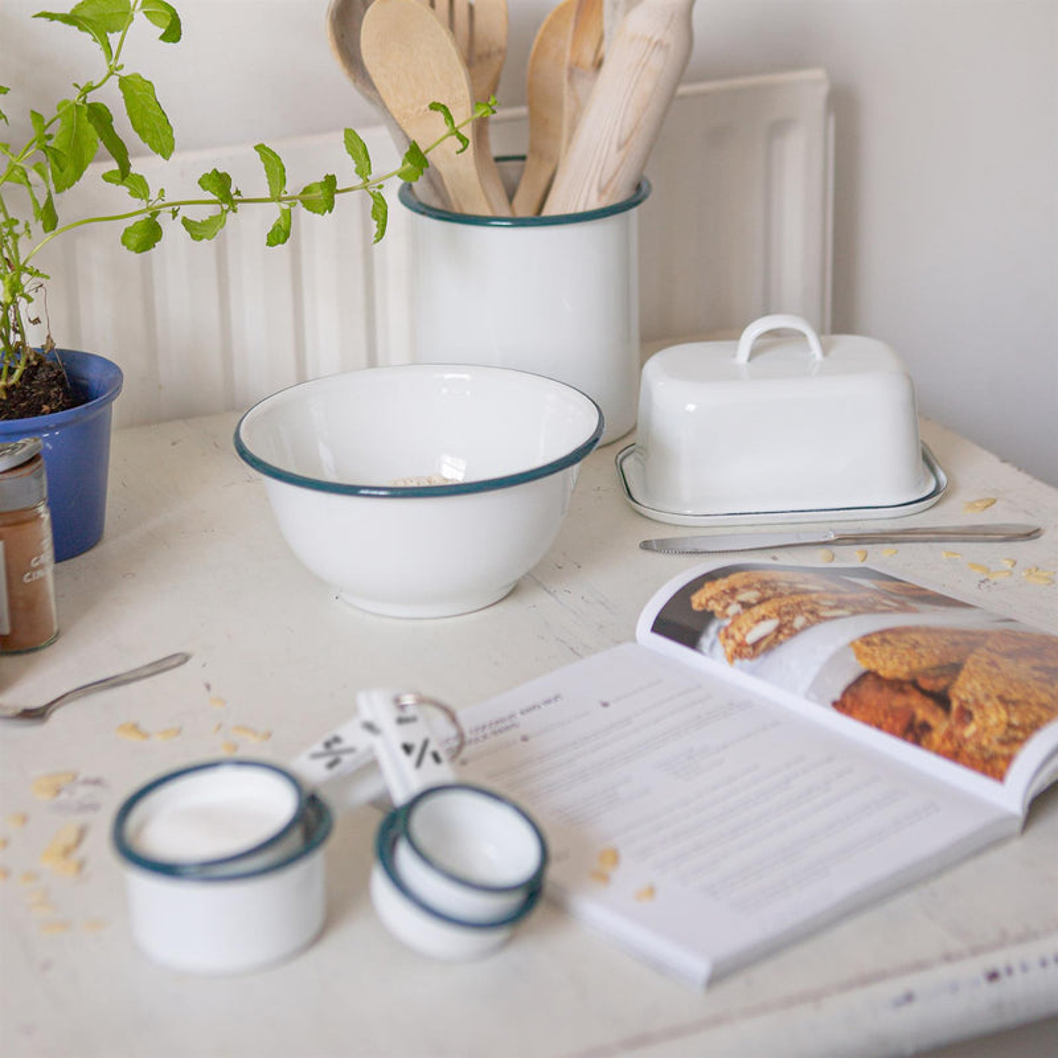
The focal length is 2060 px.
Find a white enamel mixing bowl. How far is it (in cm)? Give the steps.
Pixel: (421, 480)
Edges: (267, 486), (574, 472)
Size in pixels = sqrt((574 - 267)**2 + (486 - 472)**2) = 307 px
Real size ~ 16.1 cm
Distance = focal length * real size / size in pixels = 2060 * 16.1 / 307 = 108.0 cm
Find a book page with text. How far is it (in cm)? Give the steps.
Pixel: (709, 807)
Edges: (467, 751), (1015, 831)
Size in pixels = sqrt((1015 - 467)**2 + (831 - 751)**2) = 554 px
Real size ~ 24.3 cm
Distance = focal length * real size / size in pixels = 2060 * 24.3 / 554 = 90.4 cm
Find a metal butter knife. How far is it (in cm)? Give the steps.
Pixel: (841, 538)
Edges: (643, 546), (1040, 530)
Size in pixels = sqrt((1040 - 643)**2 + (546 - 530)**2) = 397 px
Real size ~ 21.9 cm
Distance = focal length * real size / size in pixels = 2060 * 21.9 / 397 = 113.6 cm
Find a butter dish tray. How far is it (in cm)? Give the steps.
Pixel: (836, 513)
Edges: (624, 497), (936, 500)
Size in pixels = sqrt((936 - 624)**2 + (500 - 497)**2) = 312 px
Real size ~ 18.0 cm
Distance = focal length * real size / size in pixels = 2060 * 18.0 / 312 = 118.8 cm
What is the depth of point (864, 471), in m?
1.171
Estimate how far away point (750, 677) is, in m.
0.995
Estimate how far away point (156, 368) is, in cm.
130.4
